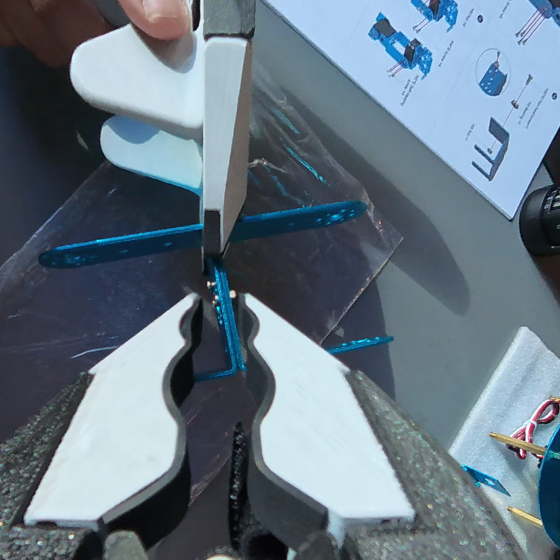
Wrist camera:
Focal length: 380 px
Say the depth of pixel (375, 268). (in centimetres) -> Pixel (375, 268) sits about 28.9 centimetres away.
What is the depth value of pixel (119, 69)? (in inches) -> Approximately 5.2 inches.
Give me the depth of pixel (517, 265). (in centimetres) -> Close to 34.8 centimetres.
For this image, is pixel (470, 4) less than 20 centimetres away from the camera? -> Nope
